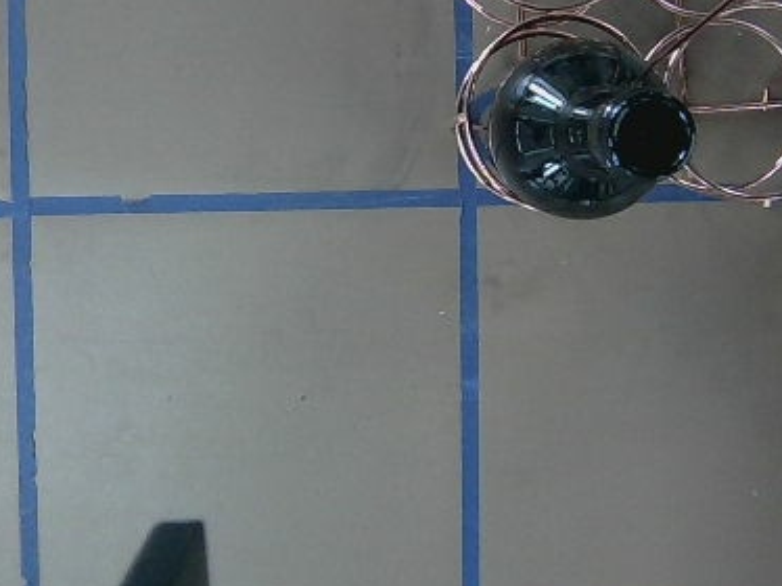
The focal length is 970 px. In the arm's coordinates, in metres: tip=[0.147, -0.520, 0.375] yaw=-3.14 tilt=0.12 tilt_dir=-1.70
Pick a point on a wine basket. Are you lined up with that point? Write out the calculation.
Wine basket: pixel (737, 11)
Going straight down, the gripper lands at: (440, 299)
Offset right in the picture ≈ 0.166 m
Offset up in the picture ≈ 0.156 m
Picture right, in the arm's axes = (cos(yaw), sin(yaw)) = (cos(-3.14), sin(-3.14)) = (-1.000, -0.002)
Picture up, in the arm's axes = (-sin(yaw), cos(yaw)) = (0.002, -1.000)
Move = offset right · picture right + offset up · picture up = 0.166 · (-1.000, -0.002) + 0.156 · (0.002, -1.000) = (-0.166, -0.156) m
Target = tip + move = (0.147, -0.520) + (-0.166, -0.156) = (-0.019, -0.676) m
Length of the move = √((-0.166)² + (-0.156)²) = 0.228 m
Lined up (within 0.02 m)? 0.228 ≥ 0.02, so no
